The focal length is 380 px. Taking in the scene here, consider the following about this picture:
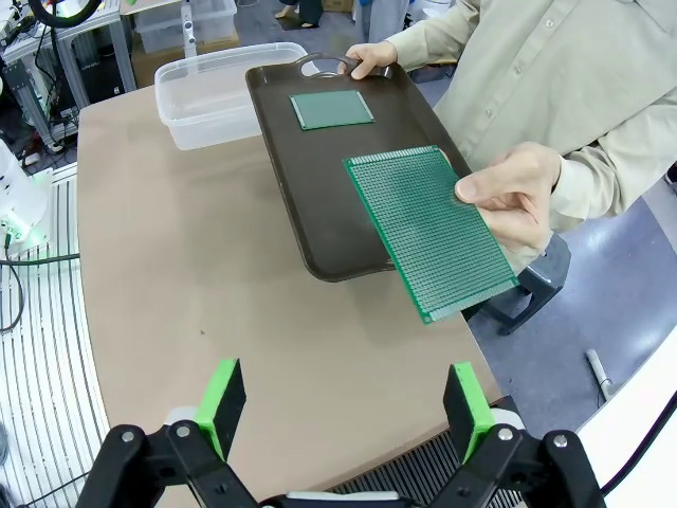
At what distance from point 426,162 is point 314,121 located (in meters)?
0.275

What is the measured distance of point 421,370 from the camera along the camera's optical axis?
57.1cm

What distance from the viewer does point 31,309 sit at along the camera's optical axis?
61.4cm

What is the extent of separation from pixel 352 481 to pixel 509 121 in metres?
0.575

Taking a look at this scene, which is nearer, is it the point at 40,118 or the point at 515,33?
the point at 515,33

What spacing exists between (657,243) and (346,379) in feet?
9.201

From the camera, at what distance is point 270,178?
68.5 centimetres

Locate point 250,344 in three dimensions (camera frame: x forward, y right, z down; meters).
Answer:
(0.547, -0.132, 0.120)

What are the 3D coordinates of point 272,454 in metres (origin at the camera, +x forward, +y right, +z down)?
(0.481, -0.093, 0.268)

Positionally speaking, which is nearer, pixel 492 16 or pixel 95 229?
pixel 492 16

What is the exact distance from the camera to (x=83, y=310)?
0.638 meters

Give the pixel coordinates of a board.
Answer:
(428,227)

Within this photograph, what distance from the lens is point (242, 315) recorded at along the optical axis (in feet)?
1.848

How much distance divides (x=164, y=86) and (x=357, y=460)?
0.768 metres

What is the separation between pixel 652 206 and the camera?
7.343 ft

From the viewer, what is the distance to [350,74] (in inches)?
23.93

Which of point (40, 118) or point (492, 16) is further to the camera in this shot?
point (40, 118)

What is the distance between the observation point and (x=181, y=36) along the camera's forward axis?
5.137 feet
